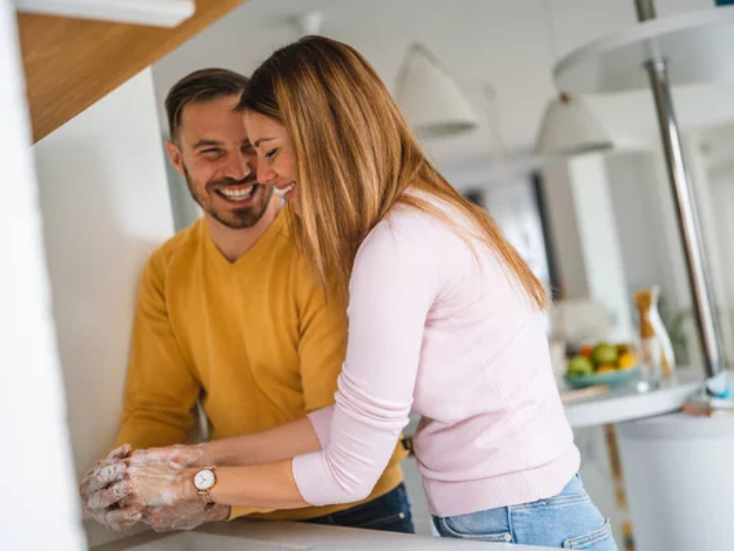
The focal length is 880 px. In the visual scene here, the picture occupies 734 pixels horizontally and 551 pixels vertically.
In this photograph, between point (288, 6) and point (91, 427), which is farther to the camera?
point (288, 6)

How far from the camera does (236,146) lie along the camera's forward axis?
4.63 ft

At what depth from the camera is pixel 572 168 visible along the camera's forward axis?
8.37 m

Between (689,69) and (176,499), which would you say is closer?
(176,499)

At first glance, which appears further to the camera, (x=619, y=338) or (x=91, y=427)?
(x=619, y=338)

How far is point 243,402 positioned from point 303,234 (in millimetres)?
302

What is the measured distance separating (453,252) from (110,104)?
744 millimetres

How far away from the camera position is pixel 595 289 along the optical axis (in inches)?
328

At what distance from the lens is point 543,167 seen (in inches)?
359

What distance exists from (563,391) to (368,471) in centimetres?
170

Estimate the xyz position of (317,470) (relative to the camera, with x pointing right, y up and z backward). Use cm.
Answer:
(-6, -24, -108)

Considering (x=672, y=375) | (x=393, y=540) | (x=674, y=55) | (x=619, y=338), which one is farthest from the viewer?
(x=619, y=338)

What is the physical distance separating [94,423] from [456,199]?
0.71 metres

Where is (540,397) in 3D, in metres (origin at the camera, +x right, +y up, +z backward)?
(0.22, -0.16, -1.14)

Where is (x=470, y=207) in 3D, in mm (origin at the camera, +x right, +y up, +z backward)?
(136, 89, -1159)

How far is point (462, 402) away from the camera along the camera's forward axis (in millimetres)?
1110

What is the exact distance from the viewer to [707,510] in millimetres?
1838

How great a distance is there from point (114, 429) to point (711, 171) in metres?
8.29

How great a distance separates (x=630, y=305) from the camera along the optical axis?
28.2ft

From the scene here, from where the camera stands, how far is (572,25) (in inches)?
186

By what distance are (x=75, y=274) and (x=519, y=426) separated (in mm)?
775

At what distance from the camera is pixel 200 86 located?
4.71 ft

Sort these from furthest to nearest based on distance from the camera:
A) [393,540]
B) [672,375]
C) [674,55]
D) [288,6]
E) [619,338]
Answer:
[619,338], [288,6], [672,375], [674,55], [393,540]
